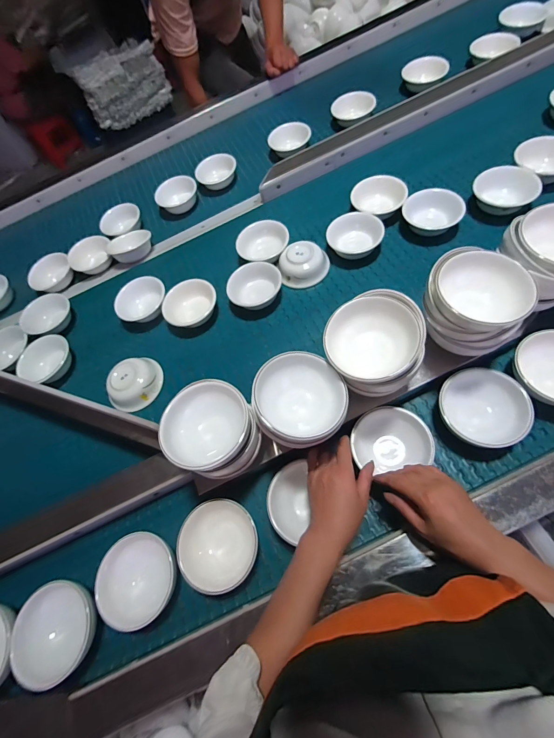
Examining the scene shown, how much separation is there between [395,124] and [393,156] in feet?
0.291

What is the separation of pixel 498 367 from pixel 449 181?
1.485 feet

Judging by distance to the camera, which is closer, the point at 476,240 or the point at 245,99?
the point at 476,240

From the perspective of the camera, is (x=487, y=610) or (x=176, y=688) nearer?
(x=487, y=610)

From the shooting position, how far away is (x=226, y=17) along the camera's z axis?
44.53 inches

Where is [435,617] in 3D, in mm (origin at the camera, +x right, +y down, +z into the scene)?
(122, 191, 251)

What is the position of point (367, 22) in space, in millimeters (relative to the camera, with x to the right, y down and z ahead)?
(337, -1291, 1215)

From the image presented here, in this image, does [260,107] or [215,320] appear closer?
[215,320]

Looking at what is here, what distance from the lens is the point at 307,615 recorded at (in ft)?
1.129

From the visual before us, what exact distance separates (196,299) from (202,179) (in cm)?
41.3

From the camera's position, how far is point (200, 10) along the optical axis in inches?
40.25

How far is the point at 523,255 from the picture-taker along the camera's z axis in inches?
17.55

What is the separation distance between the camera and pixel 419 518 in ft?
1.235

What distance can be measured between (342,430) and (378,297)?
199 mm

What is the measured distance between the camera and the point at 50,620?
0.470 metres

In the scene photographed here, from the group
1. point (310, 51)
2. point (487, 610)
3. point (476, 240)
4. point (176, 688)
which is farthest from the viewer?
point (310, 51)

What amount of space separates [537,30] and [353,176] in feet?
2.206

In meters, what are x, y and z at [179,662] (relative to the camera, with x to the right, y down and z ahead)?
(-0.144, 0.436, 0.485)

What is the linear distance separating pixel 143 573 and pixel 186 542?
98mm

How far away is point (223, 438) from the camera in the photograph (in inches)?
17.38

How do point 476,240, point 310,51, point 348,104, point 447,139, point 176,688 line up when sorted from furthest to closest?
point 310,51 → point 348,104 → point 447,139 → point 476,240 → point 176,688

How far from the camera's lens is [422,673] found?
21.5 centimetres

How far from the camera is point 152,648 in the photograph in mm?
460
